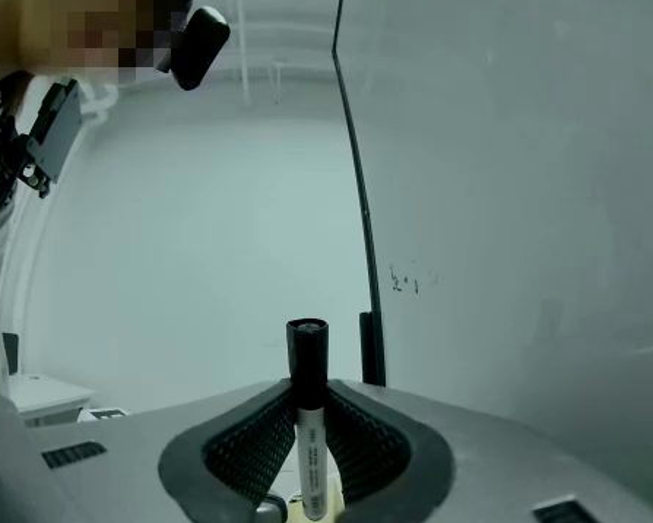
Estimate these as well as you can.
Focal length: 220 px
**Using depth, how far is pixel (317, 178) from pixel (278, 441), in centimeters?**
That's roughly 169.1 cm.

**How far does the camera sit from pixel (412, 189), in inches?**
The camera is 6.7 in from pixel (412, 189).

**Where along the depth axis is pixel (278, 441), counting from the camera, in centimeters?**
Maybe 8.7 cm.

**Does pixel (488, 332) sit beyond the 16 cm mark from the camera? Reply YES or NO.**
NO

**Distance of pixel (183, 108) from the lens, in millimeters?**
Close to 1616 mm.

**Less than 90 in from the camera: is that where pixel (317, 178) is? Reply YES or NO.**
YES

